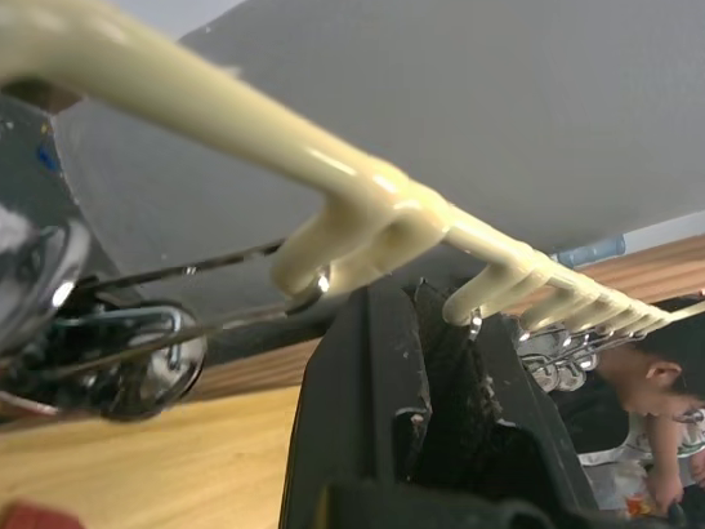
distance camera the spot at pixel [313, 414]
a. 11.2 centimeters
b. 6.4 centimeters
b
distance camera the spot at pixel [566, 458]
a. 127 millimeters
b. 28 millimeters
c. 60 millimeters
c
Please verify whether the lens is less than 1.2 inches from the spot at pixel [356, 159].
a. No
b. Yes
a
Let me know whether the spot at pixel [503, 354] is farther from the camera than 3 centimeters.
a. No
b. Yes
b
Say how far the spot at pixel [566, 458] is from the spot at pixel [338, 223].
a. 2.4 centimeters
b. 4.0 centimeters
b
